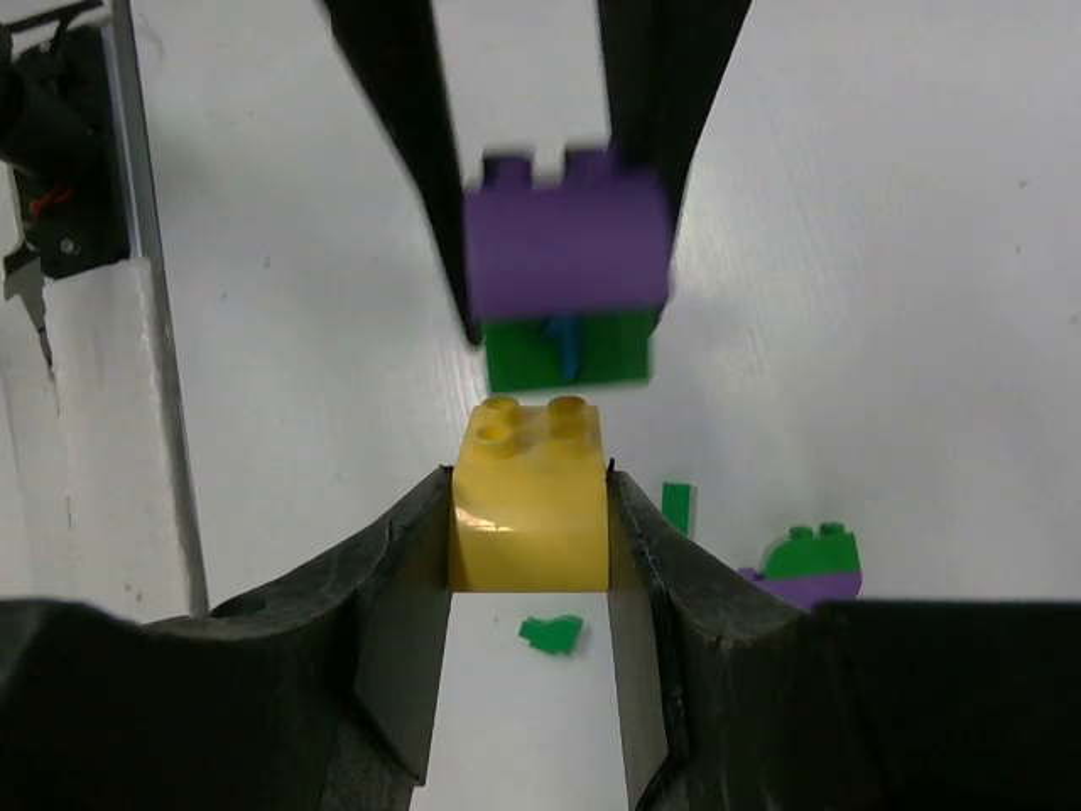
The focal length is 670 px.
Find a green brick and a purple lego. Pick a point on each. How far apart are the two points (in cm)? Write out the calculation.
Green brick: pixel (524, 359), depth ~ 12.5 cm
Purple lego: pixel (580, 245), depth ~ 10.3 cm
Offset in the image plane ~ 1.9 cm
Depth offset = 12.5 - 10.3 = 2.2 cm
Total distance = sqrt(offset in the image plane**2 + depth offset**2) = sqrt(1.9**2 + 2.2**2) = 2.9 cm
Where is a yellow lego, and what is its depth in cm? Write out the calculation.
Pixel: (531, 497)
Edge pixels: (453, 494), (605, 494)
Apparent size = 605 - 453 = 152 px
Physical size ~ 3.0 cm
Distance from the camera = focal length * physical size / apparent size = 670 * 3.0 / 152 = 13.2 cm
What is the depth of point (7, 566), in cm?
48.7
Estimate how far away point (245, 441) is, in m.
0.45
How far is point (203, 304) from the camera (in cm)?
47.3
